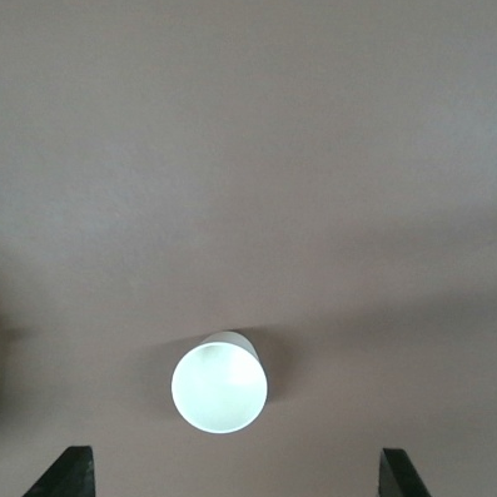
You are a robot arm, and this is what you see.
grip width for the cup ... 3.0 in
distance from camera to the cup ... 15.6 in
